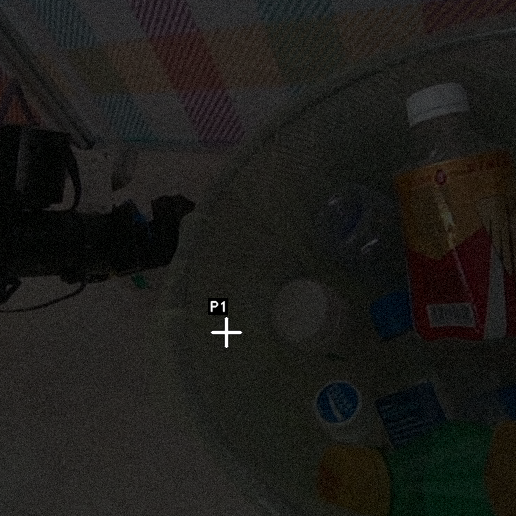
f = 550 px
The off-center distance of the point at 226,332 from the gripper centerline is 8 millimeters right.
